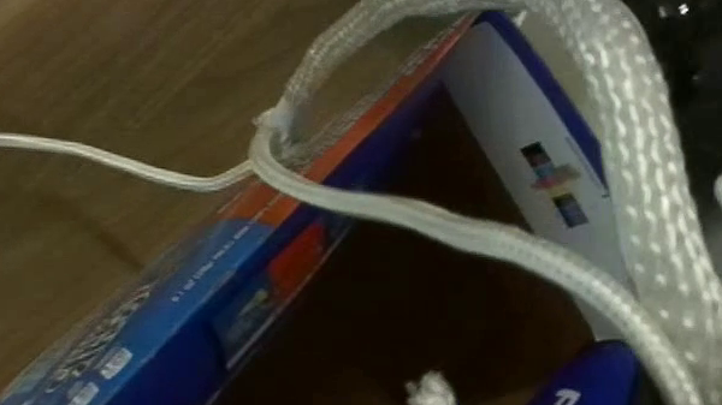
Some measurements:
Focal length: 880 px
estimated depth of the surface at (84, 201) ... 50.2 centimeters
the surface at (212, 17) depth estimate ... 52.6 centimeters
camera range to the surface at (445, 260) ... 55.0 centimeters
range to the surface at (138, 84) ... 51.4 centimeters
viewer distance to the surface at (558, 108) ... 34.8 centimeters
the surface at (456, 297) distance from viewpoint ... 55.0 centimeters
